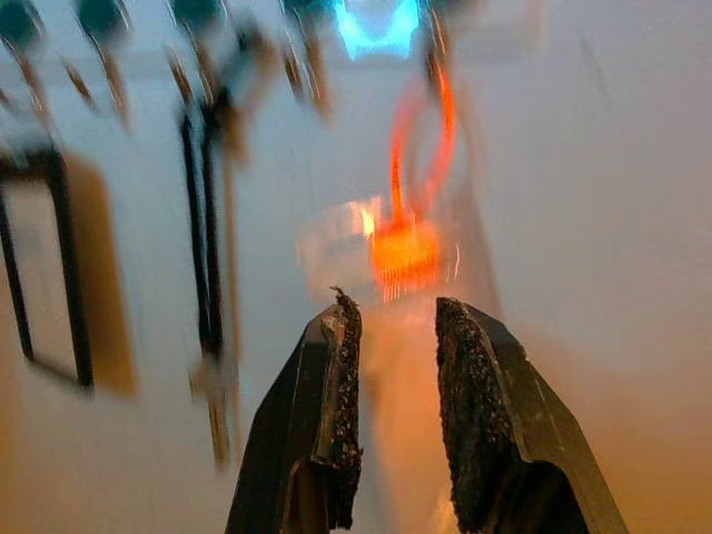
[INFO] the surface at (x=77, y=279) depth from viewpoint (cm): 21.5
